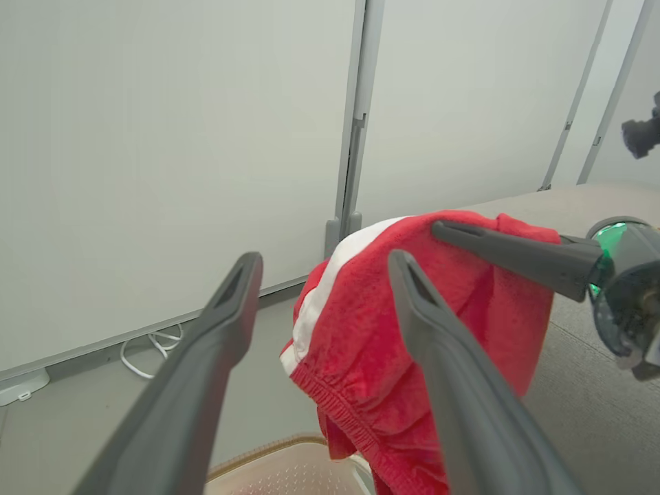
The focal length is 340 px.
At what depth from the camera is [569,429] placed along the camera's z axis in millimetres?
382

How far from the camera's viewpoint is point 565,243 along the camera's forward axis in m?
0.161

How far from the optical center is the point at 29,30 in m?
0.422

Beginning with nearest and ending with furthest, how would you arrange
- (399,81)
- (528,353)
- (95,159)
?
(528,353), (95,159), (399,81)

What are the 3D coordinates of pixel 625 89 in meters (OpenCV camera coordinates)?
(1.079, -0.577, 1.141)

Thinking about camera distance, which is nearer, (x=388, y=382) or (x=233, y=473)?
(x=388, y=382)

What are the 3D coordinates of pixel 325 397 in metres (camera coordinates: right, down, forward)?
(-0.003, 0.094, 0.214)

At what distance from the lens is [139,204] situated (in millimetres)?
604

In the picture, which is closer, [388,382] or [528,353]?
[528,353]

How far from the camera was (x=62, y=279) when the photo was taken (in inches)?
22.98

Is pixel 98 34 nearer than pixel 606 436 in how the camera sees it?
No

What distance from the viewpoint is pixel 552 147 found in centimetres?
133.8

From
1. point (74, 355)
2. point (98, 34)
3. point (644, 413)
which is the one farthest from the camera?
point (74, 355)

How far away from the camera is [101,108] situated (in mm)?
510

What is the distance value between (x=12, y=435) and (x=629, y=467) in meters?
0.903

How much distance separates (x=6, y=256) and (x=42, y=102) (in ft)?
0.824

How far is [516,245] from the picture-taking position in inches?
6.38

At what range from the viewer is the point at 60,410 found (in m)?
0.618

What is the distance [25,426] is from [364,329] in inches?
28.83

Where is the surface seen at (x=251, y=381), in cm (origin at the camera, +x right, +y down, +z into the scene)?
(-16.4, 28.1, 71.3)

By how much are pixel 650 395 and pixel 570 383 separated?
0.073 m

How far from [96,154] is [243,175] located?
25.6 centimetres

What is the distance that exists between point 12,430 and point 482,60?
4.427 feet
